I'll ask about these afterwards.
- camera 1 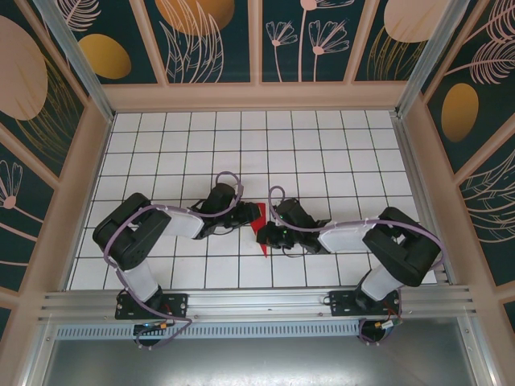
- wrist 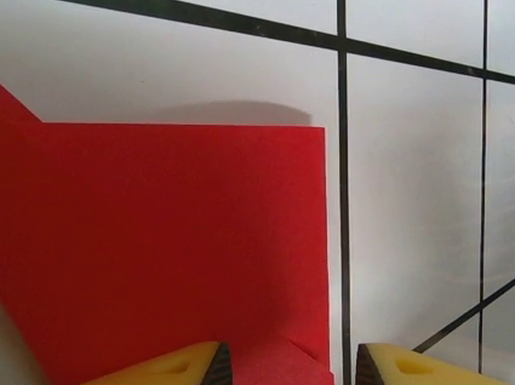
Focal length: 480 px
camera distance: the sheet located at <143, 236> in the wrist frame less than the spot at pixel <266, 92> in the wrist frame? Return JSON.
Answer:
{"value": true}
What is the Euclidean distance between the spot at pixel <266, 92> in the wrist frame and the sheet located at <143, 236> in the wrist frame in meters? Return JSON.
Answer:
{"value_m": 0.045}
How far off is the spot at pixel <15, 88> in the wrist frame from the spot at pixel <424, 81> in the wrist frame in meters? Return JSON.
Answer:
{"value_m": 0.128}
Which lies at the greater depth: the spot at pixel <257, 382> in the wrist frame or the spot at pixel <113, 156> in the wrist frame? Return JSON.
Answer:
{"value": "spot at pixel <257, 382> in the wrist frame"}
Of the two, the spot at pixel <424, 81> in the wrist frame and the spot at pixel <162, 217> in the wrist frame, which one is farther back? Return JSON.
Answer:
{"value": "spot at pixel <424, 81> in the wrist frame"}
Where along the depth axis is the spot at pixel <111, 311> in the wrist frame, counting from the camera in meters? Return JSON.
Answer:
{"value_m": 0.079}
